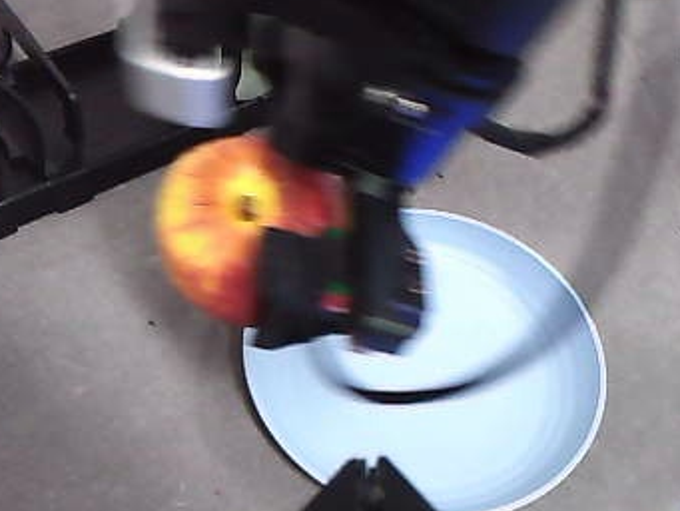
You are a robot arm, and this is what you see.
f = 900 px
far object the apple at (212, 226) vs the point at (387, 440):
The point at (387, 440)
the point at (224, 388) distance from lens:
487mm
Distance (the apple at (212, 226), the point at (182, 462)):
170mm
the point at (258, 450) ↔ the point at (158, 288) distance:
118mm
